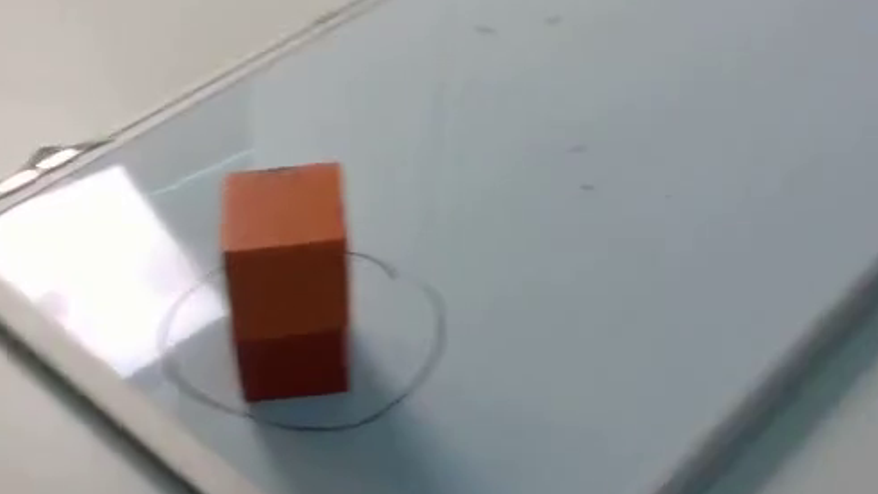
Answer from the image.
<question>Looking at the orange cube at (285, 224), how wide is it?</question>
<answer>4.8 centimetres</answer>
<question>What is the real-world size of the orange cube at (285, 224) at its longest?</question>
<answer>10.1 centimetres</answer>
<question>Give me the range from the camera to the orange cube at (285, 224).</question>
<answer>42.8 centimetres</answer>
